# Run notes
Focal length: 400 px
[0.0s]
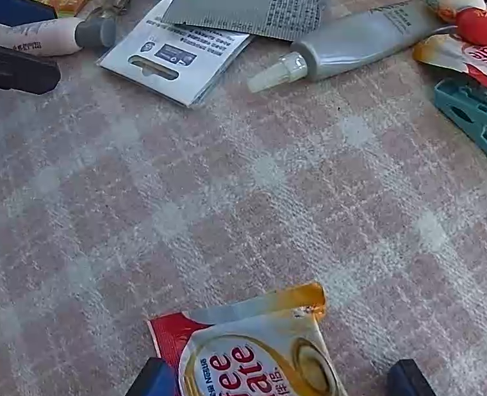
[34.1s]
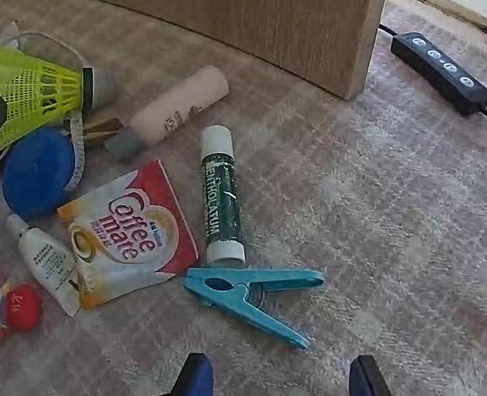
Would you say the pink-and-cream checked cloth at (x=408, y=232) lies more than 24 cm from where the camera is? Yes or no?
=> No.
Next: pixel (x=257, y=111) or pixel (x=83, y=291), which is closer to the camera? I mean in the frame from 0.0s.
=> Pixel (x=83, y=291).
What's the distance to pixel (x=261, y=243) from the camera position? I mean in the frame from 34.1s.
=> 16.7 cm.
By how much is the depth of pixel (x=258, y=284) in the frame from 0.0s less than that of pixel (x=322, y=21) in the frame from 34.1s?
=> 5.5 cm.
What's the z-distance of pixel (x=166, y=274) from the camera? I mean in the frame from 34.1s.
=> 16.4 cm.
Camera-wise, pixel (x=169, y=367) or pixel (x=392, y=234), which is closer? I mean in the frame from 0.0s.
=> Pixel (x=169, y=367).
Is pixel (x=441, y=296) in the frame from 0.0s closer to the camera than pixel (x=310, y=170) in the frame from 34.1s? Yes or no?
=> Yes.
